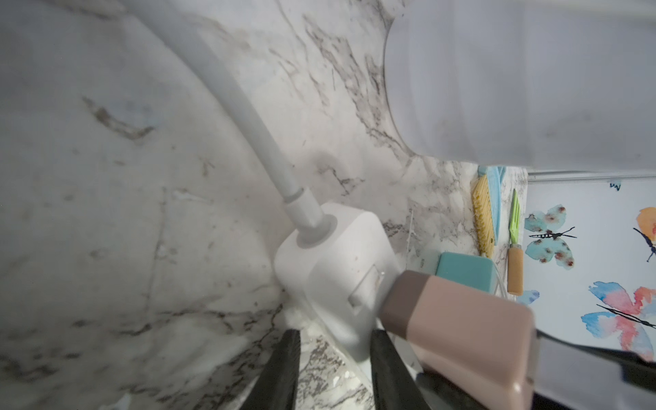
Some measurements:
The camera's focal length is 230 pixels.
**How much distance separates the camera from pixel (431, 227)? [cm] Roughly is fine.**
20 centimetres.

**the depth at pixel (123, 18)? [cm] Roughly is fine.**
6 centimetres.

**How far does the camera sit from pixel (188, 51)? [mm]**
69 millimetres.

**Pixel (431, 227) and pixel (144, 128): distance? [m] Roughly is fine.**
0.20 metres.

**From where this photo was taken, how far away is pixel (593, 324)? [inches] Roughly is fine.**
21 inches.

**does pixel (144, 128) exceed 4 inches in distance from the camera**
No.

